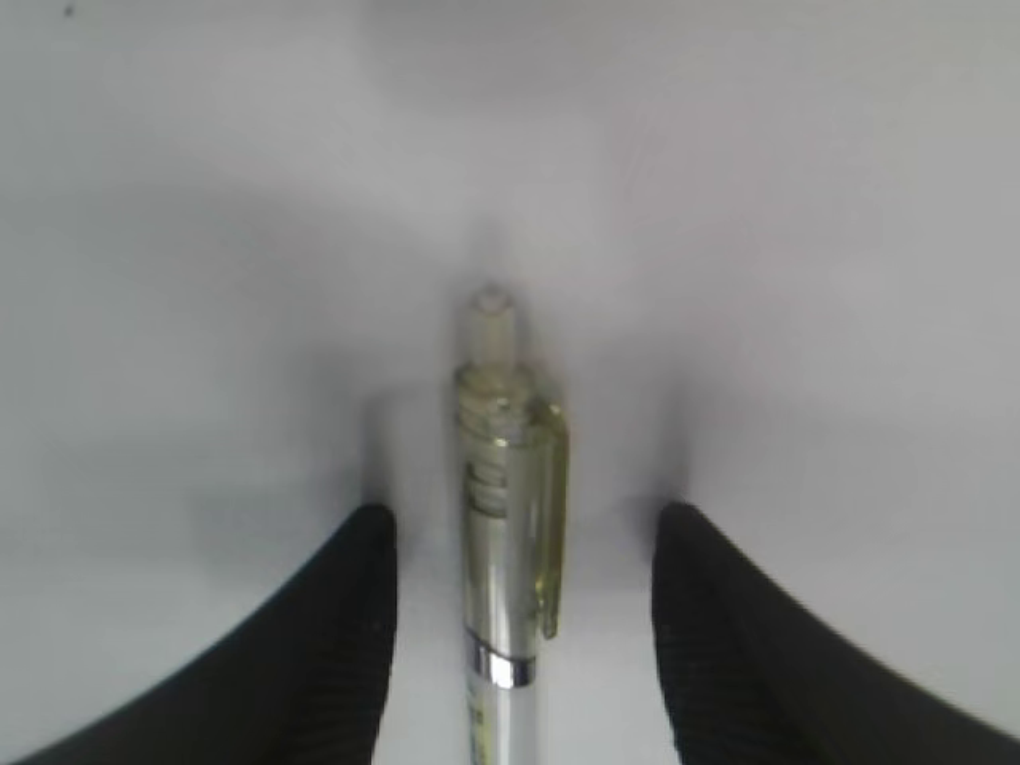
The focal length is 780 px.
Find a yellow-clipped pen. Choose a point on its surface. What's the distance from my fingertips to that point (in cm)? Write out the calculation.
Where the fingertips would meet: at (525, 563), depth ≈ 12.0 cm
Yellow-clipped pen: at (510, 478), depth ≈ 10.6 cm
Ahead = object depth - fingertip depth = 10.6 - 12.0 = -1.4 cm
Right of the fingertips ≈ -0.2 cm
Down from the fingertips ≈ -1.5 cm
Straight-line distance = √(ahead² + right² + down²) = √((-1.4)² + (-0.2)² + (-1.5)²) = 2.1 cm
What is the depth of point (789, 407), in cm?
11.0
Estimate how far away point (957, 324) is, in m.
0.105
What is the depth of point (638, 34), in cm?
8.8
